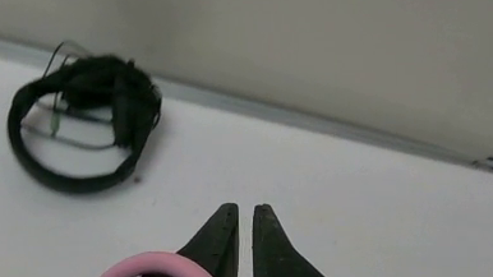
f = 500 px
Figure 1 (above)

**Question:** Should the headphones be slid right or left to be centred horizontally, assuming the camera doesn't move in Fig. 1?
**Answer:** right

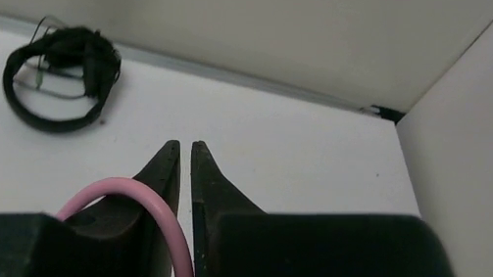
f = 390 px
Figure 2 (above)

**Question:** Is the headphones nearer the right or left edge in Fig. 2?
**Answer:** left

